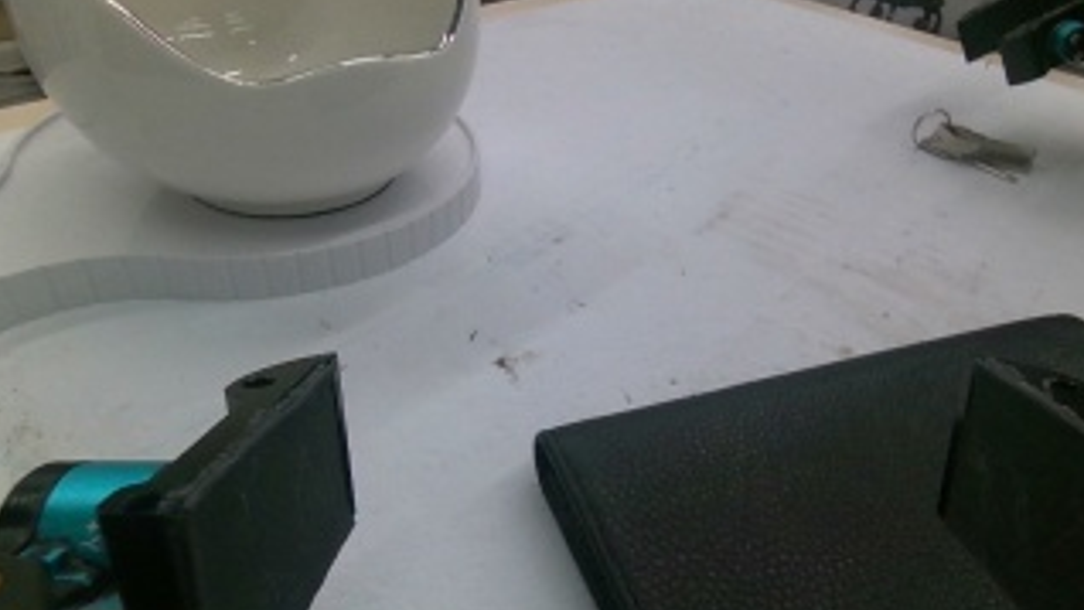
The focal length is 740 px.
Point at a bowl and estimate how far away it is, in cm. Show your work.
Pixel: (271, 86)
Edges: (49, 95), (461, 95)
Apparent size = 461 - 49 = 412 px
Real size: about 11.9 cm
Depth = focal length * real size / apparent size = 740 * 11.9 / 412 = 21.4 cm
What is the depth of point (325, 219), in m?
0.253
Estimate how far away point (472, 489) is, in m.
0.189
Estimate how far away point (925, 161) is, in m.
0.378
